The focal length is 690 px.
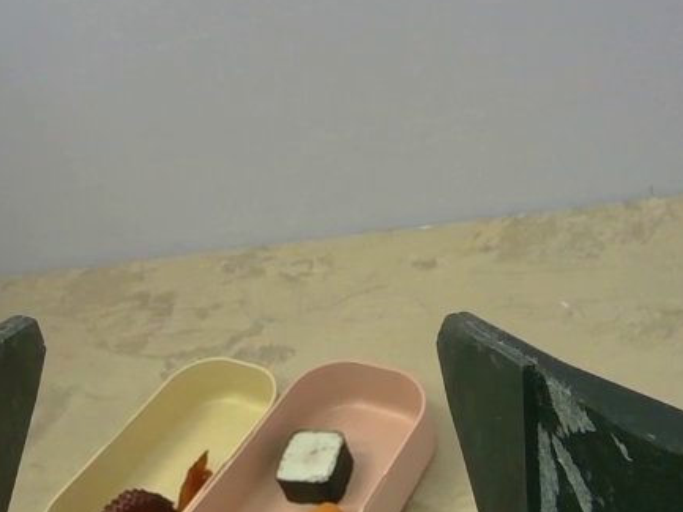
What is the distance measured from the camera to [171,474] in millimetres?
492

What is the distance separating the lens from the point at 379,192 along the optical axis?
699 millimetres

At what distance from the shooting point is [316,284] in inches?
26.15

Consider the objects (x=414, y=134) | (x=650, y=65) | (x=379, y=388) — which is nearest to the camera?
(x=379, y=388)

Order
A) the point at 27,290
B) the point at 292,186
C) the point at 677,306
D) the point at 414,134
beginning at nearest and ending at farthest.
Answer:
the point at 677,306 → the point at 414,134 → the point at 292,186 → the point at 27,290

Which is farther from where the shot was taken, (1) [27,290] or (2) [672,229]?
(1) [27,290]

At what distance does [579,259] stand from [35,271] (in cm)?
65.4

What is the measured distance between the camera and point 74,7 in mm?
654

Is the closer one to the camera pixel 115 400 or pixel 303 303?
pixel 115 400

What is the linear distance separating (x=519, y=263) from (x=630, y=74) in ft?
0.590

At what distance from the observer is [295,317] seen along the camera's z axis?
0.629m

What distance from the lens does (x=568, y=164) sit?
0.645m

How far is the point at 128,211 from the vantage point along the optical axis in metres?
0.778

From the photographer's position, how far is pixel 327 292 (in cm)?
65.0

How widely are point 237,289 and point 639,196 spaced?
0.383m

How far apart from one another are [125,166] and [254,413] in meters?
0.359

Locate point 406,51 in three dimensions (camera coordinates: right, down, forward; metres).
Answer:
(0.056, -0.183, 0.617)

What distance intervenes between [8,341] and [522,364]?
9.1 centimetres

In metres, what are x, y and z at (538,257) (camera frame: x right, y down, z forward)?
(0.165, 0.001, 0.613)

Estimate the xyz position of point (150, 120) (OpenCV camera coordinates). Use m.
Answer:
(-0.204, -0.145, 0.706)

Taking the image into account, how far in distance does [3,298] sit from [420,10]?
0.601 metres

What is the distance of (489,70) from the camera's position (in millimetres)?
613

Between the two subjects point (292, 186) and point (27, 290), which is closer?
point (292, 186)
